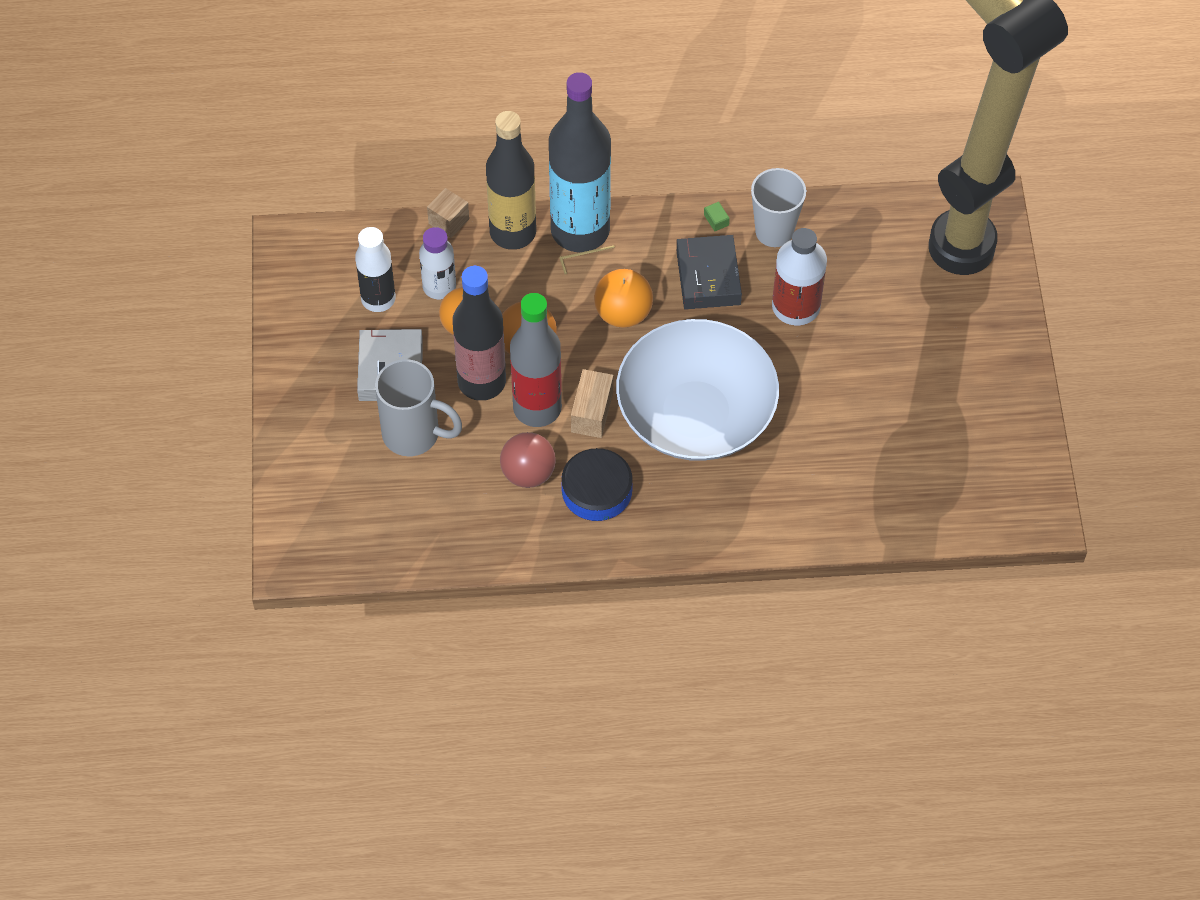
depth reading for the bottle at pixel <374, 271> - 3.23 meters
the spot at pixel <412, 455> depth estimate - 3.21 meters
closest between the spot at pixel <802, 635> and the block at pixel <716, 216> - the block at pixel <716, 216>
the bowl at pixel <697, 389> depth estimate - 3.25 meters
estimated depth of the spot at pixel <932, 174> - 4.30 meters
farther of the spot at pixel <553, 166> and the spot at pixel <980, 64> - the spot at pixel <980, 64>
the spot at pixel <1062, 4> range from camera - 4.47 meters
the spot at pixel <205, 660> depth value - 3.86 meters
